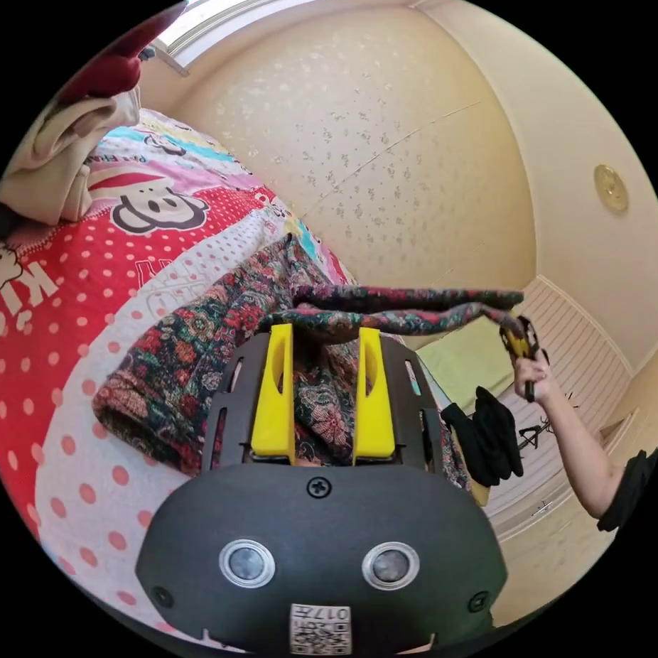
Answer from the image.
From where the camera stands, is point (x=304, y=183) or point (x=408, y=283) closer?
point (x=304, y=183)
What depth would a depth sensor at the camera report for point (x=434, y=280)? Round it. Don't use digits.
one hundred sixty-three centimetres
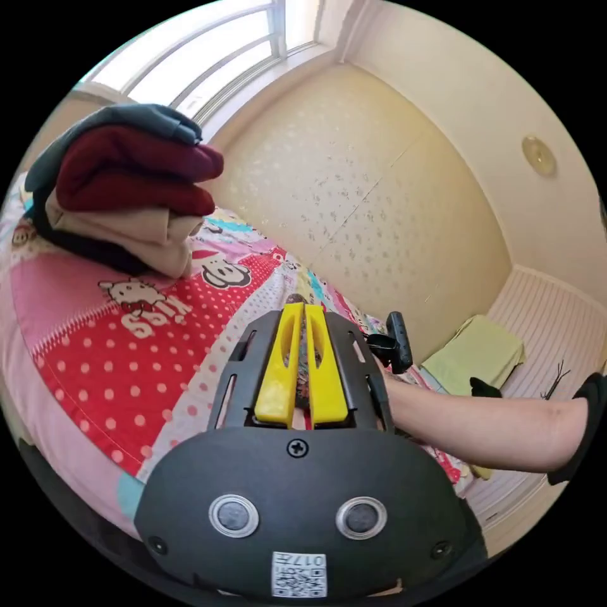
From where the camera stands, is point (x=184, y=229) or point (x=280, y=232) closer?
point (x=184, y=229)
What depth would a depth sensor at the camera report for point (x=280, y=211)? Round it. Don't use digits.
one hundred thirty-two centimetres
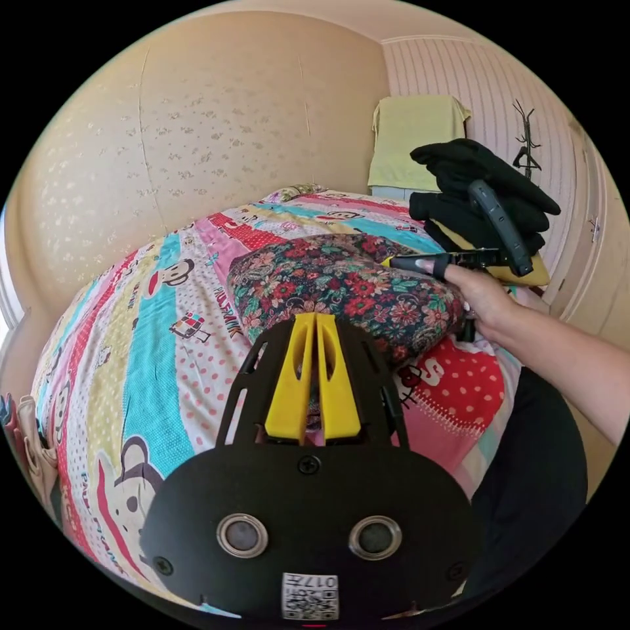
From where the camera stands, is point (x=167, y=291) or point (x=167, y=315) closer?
point (x=167, y=315)
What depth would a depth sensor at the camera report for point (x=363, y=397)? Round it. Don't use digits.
seven centimetres
